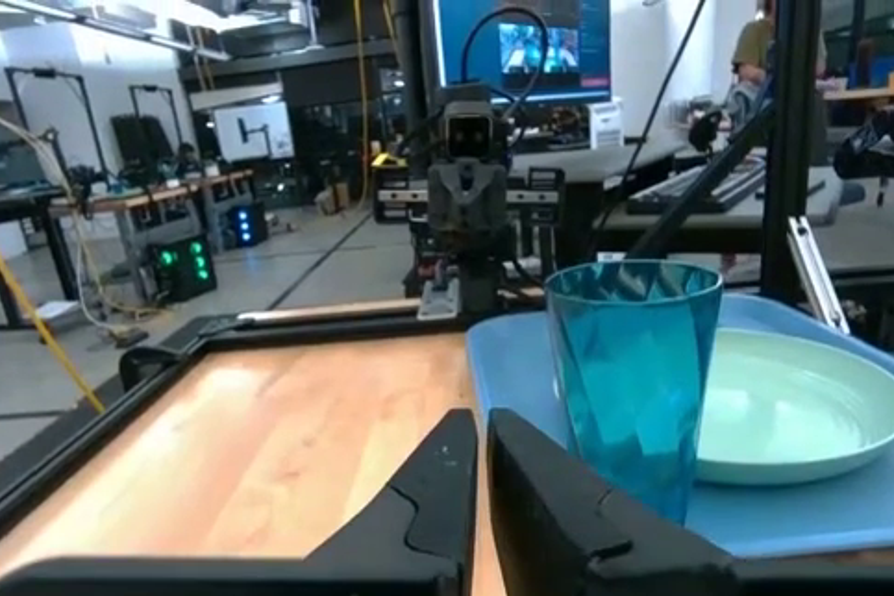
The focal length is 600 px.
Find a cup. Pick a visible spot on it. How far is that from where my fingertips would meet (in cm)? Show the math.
Where the fingertips would meet: pixel (480, 444), depth ≈ 11.0 cm
Cup: pixel (632, 308), depth ≈ 28.3 cm
Ahead = object depth - fingertip depth = 28.3 - 11.0 = 17.3 cm
Right of the fingertips ≈ 8.8 cm
Down from the fingertips ≈ -3.4 cm
Straight-line distance = √(ahead² + right² + down²) = √(17.3² + 8.8² + (-3.4)²) = 19.7 cm
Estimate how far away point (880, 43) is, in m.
4.625
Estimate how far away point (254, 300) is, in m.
3.792
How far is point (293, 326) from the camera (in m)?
0.803
